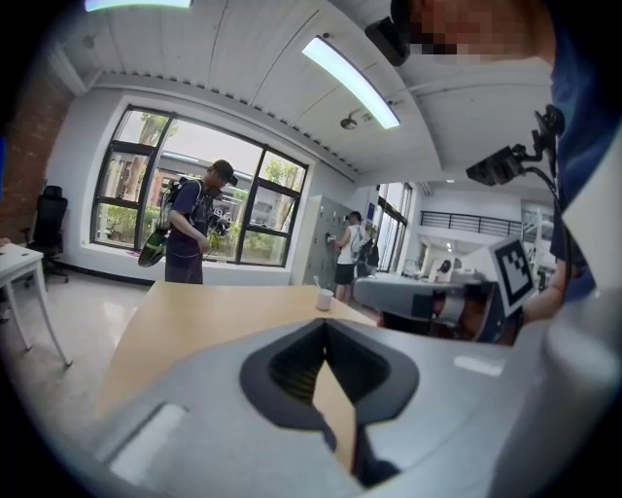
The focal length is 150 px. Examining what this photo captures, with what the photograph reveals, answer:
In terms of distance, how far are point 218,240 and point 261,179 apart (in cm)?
124.3

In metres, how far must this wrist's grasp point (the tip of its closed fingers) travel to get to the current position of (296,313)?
0.61

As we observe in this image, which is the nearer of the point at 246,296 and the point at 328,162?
the point at 246,296

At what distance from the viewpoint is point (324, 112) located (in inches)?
61.73

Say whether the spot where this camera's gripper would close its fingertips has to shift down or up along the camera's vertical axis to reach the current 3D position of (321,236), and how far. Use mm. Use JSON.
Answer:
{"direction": "up", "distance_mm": 185}

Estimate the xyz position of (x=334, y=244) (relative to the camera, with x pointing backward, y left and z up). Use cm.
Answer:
(-246.0, -32.3, 0.3)

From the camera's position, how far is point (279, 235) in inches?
106.60

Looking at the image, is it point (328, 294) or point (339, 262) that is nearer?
point (328, 294)

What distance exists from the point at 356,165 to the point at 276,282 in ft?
9.45

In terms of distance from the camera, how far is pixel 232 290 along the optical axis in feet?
2.30

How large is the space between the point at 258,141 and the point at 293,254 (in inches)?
82.33

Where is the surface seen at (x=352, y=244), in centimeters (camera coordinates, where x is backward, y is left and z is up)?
(-210.4, -53.6, 0.3)

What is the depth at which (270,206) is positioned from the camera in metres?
2.50

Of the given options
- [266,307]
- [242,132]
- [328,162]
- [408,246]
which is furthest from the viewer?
[408,246]

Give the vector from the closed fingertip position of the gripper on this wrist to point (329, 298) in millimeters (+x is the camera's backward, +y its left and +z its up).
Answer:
(-623, -66, -226)

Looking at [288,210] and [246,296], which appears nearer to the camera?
[246,296]

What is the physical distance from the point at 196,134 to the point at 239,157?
2.556ft

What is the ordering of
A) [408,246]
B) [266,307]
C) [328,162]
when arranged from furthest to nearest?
[408,246] > [328,162] > [266,307]

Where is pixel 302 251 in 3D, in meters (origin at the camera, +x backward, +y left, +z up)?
(-2.421, 0.220, -0.111)

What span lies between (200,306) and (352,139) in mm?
2729

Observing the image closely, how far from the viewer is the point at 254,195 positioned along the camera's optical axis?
2248 mm

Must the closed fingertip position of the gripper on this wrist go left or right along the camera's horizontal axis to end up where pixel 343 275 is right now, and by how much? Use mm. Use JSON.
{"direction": "right", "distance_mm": 419}

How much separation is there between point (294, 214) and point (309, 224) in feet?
1.78

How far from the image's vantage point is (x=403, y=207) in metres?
4.30

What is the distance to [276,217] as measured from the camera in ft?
8.58

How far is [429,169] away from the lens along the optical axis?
6.363 feet

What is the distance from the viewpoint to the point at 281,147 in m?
2.21
